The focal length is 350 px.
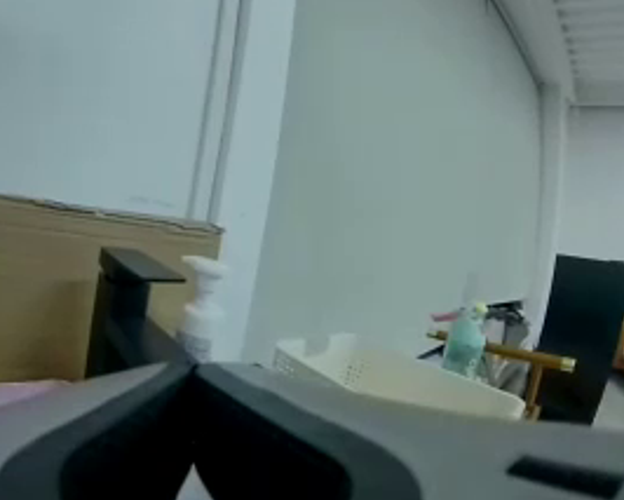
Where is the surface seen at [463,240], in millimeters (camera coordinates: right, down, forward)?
(782, -36, 1888)

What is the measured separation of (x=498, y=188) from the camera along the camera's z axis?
7.540ft

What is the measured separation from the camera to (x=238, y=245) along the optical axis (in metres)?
0.51

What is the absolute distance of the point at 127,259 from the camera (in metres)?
0.28

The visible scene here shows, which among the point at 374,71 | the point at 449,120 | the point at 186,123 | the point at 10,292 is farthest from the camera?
the point at 449,120

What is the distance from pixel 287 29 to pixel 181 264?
16.04 inches

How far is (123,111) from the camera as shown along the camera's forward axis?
0.37m

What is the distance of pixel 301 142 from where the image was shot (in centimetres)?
87.1

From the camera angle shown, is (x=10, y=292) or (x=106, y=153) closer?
(x=10, y=292)

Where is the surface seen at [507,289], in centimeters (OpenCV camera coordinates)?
(162.6, 35.1, 299.5)

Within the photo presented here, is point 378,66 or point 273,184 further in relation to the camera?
point 378,66

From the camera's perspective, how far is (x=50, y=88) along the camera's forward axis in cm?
29.7

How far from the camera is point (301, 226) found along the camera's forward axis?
0.92m

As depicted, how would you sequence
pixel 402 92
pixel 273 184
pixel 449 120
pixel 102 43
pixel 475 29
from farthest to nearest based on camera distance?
pixel 475 29
pixel 449 120
pixel 402 92
pixel 273 184
pixel 102 43

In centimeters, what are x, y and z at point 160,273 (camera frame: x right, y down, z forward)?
(-12.1, 2.2, 27.0)

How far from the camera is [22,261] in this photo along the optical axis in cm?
28.9

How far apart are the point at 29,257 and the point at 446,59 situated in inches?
67.92

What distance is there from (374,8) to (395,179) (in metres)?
0.58

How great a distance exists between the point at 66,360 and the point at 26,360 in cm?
4.7

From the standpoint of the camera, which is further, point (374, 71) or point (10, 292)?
point (374, 71)

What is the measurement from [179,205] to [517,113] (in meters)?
2.92

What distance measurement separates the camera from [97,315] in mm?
294

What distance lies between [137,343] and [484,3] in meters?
2.59
